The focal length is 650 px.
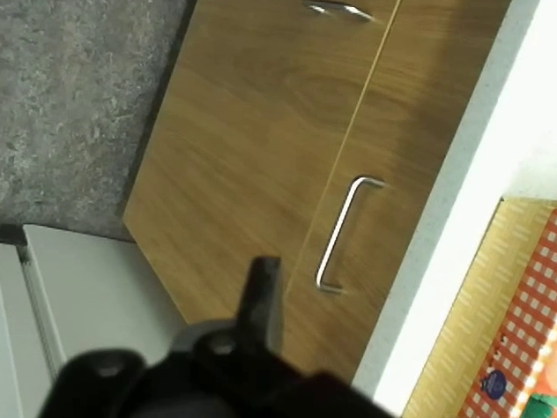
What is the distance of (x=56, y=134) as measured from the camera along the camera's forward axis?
1189 millimetres

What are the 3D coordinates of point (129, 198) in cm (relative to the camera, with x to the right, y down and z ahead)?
(-26.2, -1.9, 117.5)

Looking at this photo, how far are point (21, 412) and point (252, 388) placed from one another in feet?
2.22

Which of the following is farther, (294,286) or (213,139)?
(213,139)

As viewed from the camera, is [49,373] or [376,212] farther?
[49,373]

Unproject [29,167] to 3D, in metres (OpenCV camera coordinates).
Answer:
(-0.440, -0.074, 1.187)

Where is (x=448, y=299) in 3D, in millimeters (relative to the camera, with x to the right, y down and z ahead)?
(126, 67, 473)

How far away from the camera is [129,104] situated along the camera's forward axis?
1.22 m

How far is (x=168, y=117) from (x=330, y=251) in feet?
2.02

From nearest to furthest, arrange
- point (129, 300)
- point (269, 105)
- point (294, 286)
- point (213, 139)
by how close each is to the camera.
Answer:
point (294, 286)
point (269, 105)
point (213, 139)
point (129, 300)

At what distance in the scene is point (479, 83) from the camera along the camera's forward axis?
1.487 feet

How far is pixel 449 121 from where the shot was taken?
0.50 meters

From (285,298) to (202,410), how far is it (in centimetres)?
53.1

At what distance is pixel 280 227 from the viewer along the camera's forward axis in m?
0.69

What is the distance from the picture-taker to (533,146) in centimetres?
46.1

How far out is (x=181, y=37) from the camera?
1.22 metres

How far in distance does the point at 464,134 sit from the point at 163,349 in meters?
0.58

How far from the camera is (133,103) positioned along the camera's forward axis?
4.023 feet

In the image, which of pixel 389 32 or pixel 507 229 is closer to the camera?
pixel 507 229

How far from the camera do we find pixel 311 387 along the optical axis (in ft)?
0.32

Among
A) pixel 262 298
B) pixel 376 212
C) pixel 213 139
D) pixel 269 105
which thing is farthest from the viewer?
pixel 213 139

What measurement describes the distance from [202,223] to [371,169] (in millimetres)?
353

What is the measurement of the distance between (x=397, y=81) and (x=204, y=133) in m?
0.43
